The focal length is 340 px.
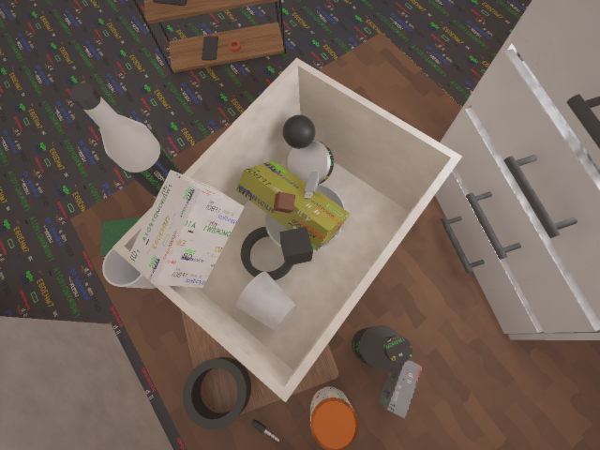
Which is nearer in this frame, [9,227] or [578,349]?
[578,349]

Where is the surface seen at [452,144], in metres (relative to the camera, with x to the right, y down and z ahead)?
(0.258, -0.136, 0.572)

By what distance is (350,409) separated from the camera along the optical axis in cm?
47.0

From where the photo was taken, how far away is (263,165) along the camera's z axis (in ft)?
1.923

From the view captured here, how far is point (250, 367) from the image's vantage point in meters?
0.400

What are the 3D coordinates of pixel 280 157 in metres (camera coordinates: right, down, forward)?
(-0.040, -0.141, 0.709)

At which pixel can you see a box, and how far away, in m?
(305, 210), 0.527 m

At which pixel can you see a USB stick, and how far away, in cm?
(311, 185), 55.4 cm

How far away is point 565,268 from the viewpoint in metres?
0.429

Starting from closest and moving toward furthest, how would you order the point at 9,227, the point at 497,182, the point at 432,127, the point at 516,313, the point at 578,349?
1. the point at 497,182
2. the point at 516,313
3. the point at 578,349
4. the point at 432,127
5. the point at 9,227

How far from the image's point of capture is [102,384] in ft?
3.427

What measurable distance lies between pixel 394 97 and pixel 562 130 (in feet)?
1.495

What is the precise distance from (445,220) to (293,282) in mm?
302

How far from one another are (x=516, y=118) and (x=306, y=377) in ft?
1.670

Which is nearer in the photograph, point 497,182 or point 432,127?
point 497,182

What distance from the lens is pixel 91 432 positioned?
0.883m

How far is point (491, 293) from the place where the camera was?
1.958ft

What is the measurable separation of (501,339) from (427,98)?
52.7 cm

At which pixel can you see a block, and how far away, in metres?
(284,202), 0.505 metres

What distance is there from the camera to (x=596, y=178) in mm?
350
